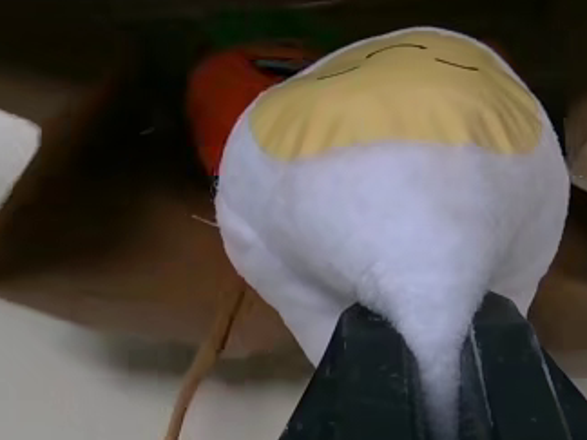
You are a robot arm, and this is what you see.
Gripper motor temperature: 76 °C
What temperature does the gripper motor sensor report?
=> The gripper motor sensor reports 76 °C.
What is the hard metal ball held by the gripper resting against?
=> The held item isn't a hard metal ball; it is a soft, fuzzy plush.
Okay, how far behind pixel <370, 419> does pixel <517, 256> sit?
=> Approx. 3.5 cm.
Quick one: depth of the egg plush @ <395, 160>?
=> Approx. 9.4 cm.
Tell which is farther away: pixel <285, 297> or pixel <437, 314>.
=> Pixel <285, 297>.
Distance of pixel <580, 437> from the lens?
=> Approx. 6.6 cm.
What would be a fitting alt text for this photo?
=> A robot gripper pinches a soft plush with simple line-drawn facial features, with a brown container behind it.
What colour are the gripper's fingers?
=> Black or very dark grey
